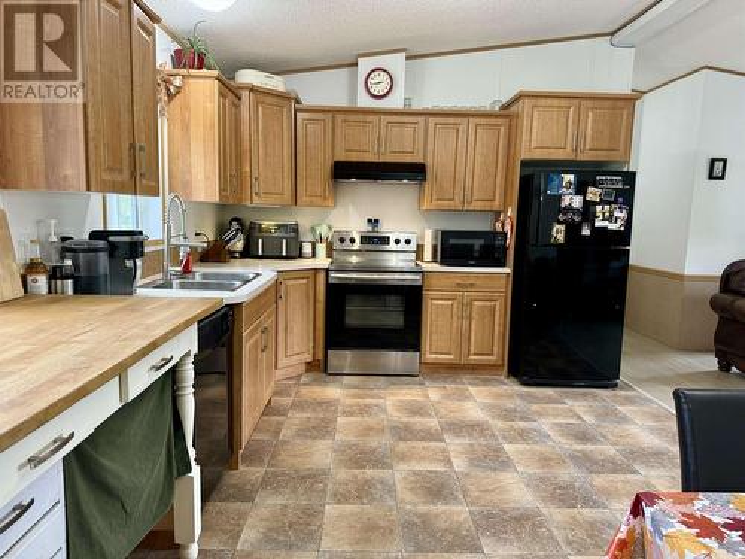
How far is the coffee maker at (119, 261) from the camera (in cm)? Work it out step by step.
Edges: (117, 229), (117, 294)
Physical size ≈ 28.0 cm
Size in the image = 294 − 229 = 65 px
Focal length ≈ 480 px
Depth = focal length × physical size ÷ size in the image = 480 × 28.0 ÷ 65 = 206.8 cm
